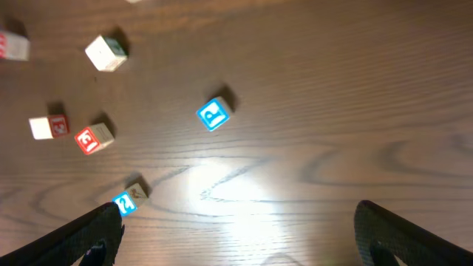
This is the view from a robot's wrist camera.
How should the cube at (49, 128) be displaced, using the camera's left/right, up/down and forward/back directions, so that it sits where the red-and-white block at (13, 43) is? Use cm.
left: 4.6 cm / up: 11.6 cm / back: 0.4 cm

If the robot picked up the red-and-white block at (13, 43) and carried it over to the blue block at (127, 206), would it move up or down in the image?
down

If we drive the gripper forward 10 cm, do the fingertips stop short of the point where they'd be even with the blue block at (127, 206)?
yes

